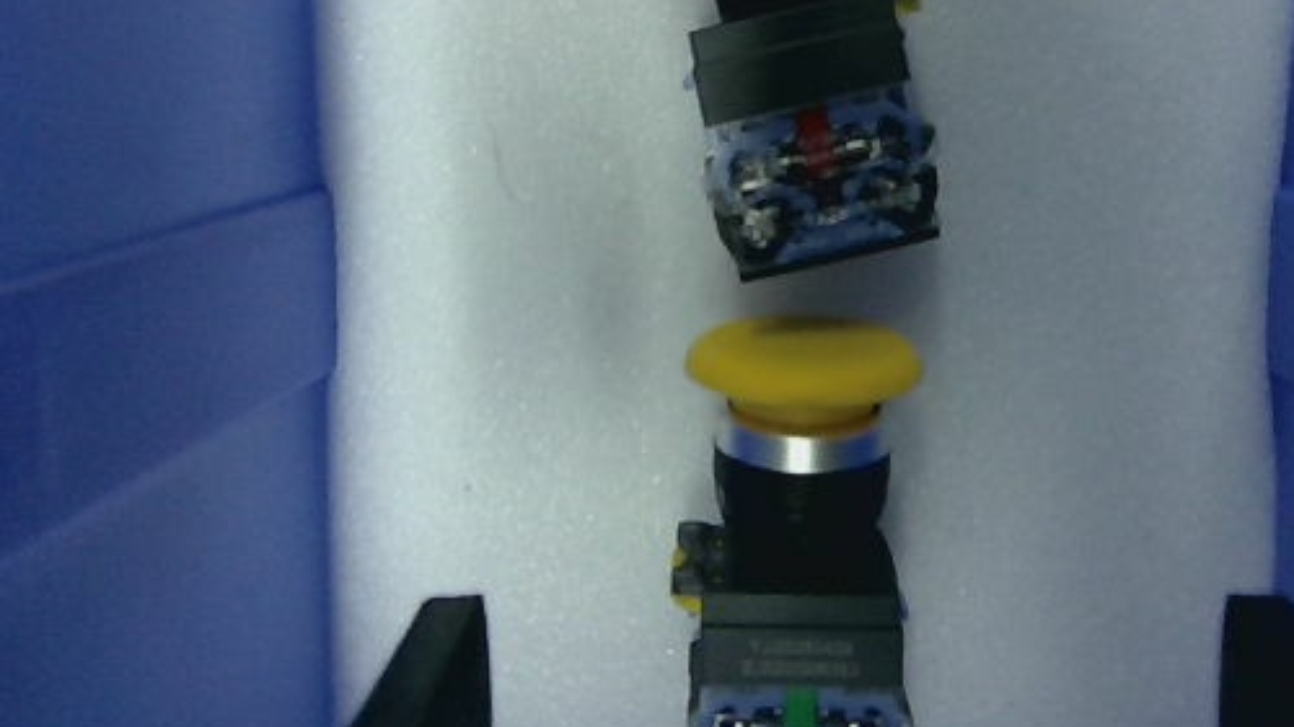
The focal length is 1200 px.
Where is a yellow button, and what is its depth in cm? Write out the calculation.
Pixel: (793, 371)
Endpoints: (687, 372), (920, 372)
Apparent size = 920 - 687 = 233 px
Physical size ≈ 3.7 cm
Distance from the camera = focal length × physical size / apparent size = 1200 × 3.7 / 233 = 19.1 cm
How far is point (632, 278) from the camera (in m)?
0.216
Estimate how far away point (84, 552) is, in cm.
14.5
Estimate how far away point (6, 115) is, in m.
0.133
